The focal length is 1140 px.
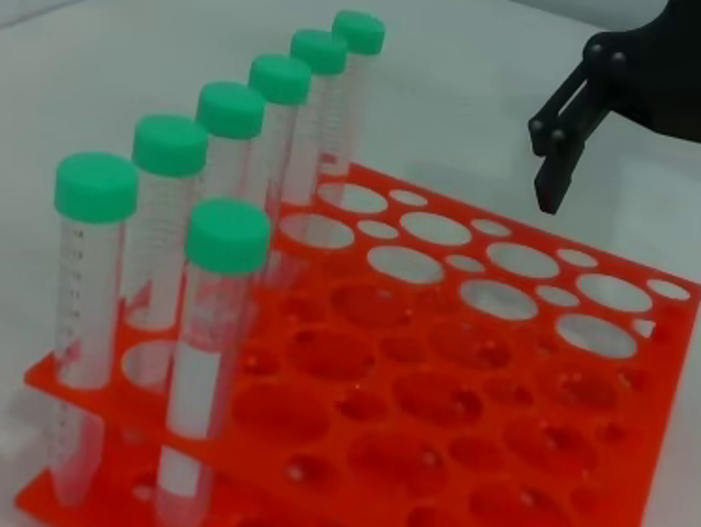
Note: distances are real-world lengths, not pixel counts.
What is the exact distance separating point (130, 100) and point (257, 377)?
312mm

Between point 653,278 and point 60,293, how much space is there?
242mm

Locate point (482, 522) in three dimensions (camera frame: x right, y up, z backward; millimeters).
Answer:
(36, -71, -314)

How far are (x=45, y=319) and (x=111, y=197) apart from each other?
16.1 cm

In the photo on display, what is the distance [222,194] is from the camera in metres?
0.362

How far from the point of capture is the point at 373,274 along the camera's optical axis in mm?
405

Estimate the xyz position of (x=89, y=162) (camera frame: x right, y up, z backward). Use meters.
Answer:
(-0.067, 0.026, -0.290)

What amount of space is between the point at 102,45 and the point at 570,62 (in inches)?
13.63

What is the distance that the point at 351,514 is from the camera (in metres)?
0.297

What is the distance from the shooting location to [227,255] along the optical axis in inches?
10.89

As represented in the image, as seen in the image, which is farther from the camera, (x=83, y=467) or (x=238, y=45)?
(x=238, y=45)

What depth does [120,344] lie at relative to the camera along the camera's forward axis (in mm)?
337

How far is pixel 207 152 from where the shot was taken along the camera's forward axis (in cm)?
32.3

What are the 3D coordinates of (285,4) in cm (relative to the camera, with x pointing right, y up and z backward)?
(-4.6, 18.4, -80.9)

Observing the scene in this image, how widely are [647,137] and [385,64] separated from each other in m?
0.174

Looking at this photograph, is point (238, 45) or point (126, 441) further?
point (238, 45)

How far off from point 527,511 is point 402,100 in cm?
41.9

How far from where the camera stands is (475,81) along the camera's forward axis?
753 mm

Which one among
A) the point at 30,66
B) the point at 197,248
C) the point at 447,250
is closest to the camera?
the point at 197,248

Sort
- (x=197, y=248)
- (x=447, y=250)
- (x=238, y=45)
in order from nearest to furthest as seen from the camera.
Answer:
(x=197, y=248) → (x=447, y=250) → (x=238, y=45)

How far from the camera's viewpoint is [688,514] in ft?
1.355

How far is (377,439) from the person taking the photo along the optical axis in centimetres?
32.6
